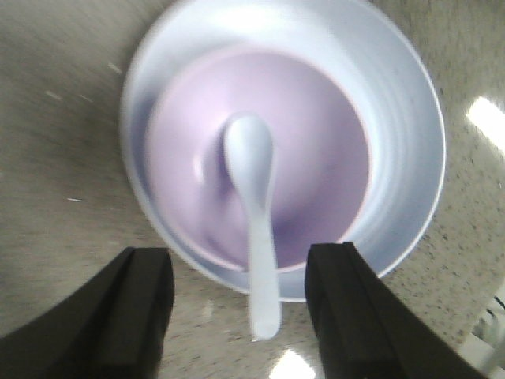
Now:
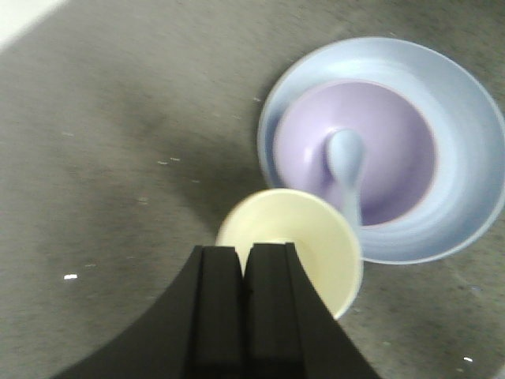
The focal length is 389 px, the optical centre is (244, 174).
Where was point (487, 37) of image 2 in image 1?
out of view
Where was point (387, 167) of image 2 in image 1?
[304, 168]
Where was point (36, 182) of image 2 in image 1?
out of view
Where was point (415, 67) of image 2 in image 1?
[334, 26]
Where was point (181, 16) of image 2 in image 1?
out of view
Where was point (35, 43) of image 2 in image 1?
out of view
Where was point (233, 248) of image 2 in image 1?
on the gripper
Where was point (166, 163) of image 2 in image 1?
out of view
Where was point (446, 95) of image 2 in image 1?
[371, 66]
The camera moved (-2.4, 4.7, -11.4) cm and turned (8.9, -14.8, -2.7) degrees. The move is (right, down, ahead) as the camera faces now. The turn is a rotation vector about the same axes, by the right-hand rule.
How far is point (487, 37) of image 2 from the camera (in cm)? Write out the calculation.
Match in image 1: out of view, so can't triangulate
Depth ≈ 41.2 cm
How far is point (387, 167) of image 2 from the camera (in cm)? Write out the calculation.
Match in image 1: (304, 168)
Lens distortion: small
Without the rotation = (304, 168) rotated by (-8.9, 14.8, 2.7) degrees = (414, 237)
Shift in y = 237 − 167 = 70 px
Pixels from centre = 237 − 174 = 63 px
Depth = (focal length × move down − pixels from centre × move ahead) / shift = (389 × 4.7 − 63 × (-11.4)) / 70 = (1828.3 − (-718.2)) / 70 = 2546.5 / 70 = 36.4 cm
